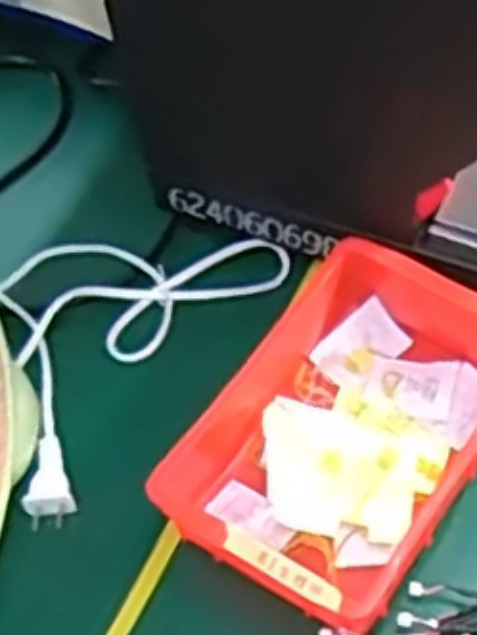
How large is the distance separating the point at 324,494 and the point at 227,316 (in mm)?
146

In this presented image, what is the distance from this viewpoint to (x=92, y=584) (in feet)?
1.98

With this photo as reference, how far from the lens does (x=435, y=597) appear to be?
0.56 meters

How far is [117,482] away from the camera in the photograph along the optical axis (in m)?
0.62

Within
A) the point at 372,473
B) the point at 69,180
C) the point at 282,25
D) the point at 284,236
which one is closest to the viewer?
the point at 282,25

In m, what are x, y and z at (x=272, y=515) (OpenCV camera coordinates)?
(0.018, 0.106, 0.583)

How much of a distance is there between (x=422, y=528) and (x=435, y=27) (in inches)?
9.73

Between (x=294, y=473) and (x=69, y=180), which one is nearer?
(x=294, y=473)

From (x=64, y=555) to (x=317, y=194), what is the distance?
24.2cm

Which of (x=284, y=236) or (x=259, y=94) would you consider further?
(x=284, y=236)

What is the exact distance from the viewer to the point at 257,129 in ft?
1.96

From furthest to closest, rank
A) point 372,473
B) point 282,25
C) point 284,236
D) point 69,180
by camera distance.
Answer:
point 69,180 → point 284,236 → point 372,473 → point 282,25

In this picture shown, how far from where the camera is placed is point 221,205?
67.4 cm

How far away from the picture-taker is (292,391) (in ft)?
2.09

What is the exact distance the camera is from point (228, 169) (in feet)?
2.09

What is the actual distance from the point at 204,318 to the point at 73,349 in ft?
0.26

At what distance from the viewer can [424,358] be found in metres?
0.65

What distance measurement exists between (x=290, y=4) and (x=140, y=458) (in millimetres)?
261

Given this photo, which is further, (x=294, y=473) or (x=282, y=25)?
(x=294, y=473)

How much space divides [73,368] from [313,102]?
0.21 meters

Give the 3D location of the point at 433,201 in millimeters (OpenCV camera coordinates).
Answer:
(105, -62, 594)

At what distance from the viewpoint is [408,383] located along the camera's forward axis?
62.5 cm

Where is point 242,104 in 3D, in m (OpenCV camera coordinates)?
(0.003, -0.110, 0.587)
